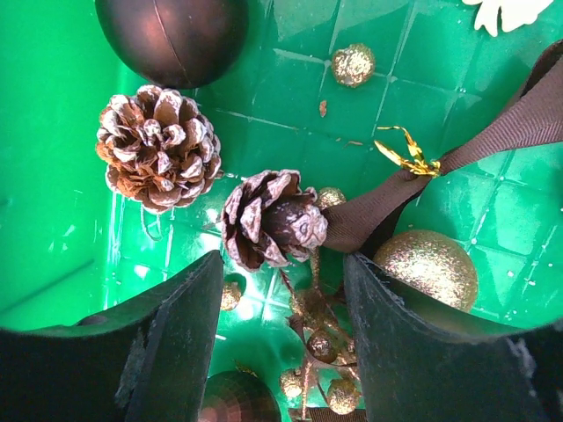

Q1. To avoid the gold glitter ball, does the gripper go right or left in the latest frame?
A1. left

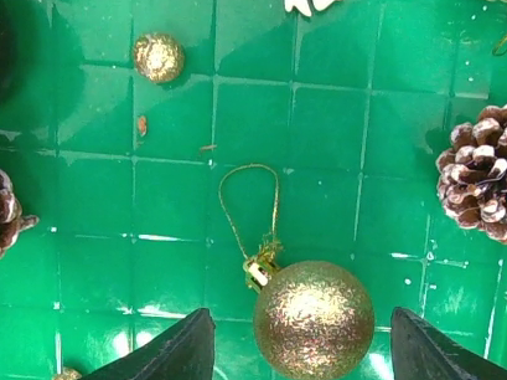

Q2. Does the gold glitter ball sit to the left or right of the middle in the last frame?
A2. left

